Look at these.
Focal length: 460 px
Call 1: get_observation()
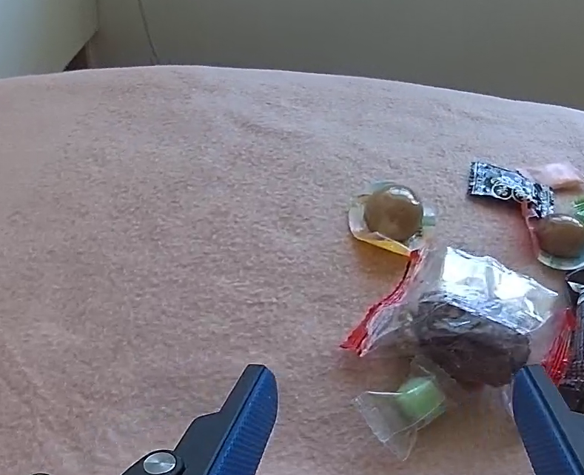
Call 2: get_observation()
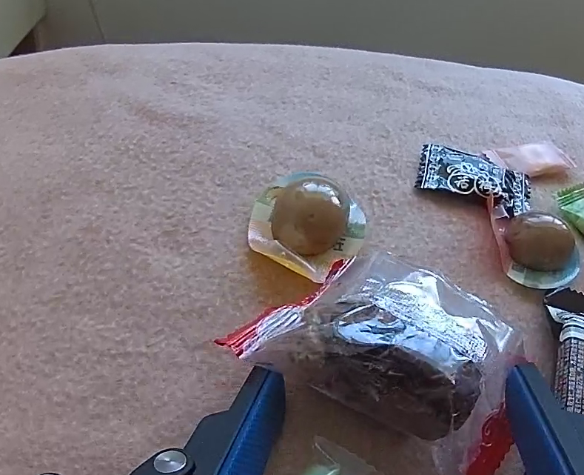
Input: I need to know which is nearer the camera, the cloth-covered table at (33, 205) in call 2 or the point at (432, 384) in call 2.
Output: The point at (432, 384) in call 2 is closer to the camera.
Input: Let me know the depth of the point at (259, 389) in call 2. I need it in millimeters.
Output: Approximately 106 mm.
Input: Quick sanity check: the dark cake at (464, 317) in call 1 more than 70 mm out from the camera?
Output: Yes.
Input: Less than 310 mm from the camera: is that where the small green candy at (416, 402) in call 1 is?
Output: Yes.
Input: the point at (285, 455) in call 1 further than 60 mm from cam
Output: Yes.
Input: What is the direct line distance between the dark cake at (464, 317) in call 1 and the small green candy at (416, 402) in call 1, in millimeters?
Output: Roughly 33 mm in a straight line.
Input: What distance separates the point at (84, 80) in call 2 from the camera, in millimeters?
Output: Its depth is about 212 mm.
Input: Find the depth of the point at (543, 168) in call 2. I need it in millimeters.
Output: The depth is 190 mm.
